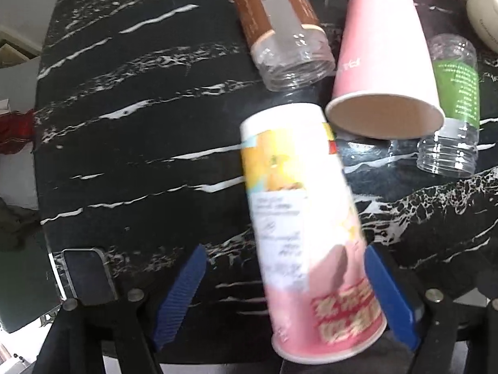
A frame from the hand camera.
<question>What would you say the width of the cartoon-printed paper cup at (327, 316) is, in millimeters? Number only.</question>
<answer>65</answer>
<question>Along the viewing direction, how far away is the phone at (85, 265), in millimeters? Number only.</question>
<answer>187</answer>
<question>which is deeper the cartoon-printed paper cup at (327, 316) or the brown label at (254, 21)</question>
<answer>brown label</answer>
